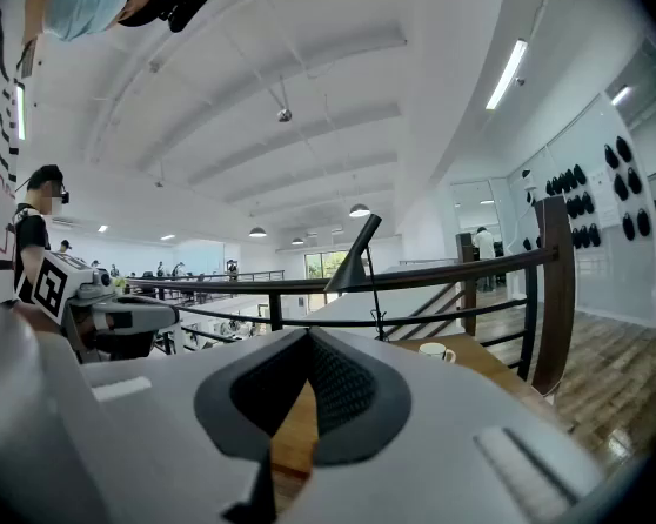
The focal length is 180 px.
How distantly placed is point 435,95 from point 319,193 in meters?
4.377

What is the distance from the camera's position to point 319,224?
6.747 meters

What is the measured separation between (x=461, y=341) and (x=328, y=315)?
6.573 feet

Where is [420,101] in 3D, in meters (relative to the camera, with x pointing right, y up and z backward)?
(1.289, 2.067, -1.706)

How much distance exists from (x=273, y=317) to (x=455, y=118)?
2222mm

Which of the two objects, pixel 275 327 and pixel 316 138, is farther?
pixel 316 138

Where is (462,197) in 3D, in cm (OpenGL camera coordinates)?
(271.5, 120.5, -301.6)

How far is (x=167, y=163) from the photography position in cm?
280.9

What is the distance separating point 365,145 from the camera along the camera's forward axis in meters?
3.576

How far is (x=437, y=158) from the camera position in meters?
1.826

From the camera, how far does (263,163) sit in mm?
3764

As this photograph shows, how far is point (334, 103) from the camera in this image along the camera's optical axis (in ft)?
7.897

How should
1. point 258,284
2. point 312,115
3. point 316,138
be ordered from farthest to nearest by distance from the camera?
point 316,138
point 312,115
point 258,284

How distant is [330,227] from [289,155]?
3.401 metres

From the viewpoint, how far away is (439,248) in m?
3.192

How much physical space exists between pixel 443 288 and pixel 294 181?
436.1cm

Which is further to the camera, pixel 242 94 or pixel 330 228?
pixel 330 228

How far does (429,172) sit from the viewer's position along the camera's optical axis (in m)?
2.226

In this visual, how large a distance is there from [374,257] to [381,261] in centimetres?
32.6

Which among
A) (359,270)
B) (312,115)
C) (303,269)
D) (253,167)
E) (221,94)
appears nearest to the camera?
(359,270)

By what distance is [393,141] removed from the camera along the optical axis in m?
3.476

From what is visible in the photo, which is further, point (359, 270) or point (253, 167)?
point (253, 167)

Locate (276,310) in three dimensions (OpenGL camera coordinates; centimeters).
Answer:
(-29.9, -29.4, -102.2)
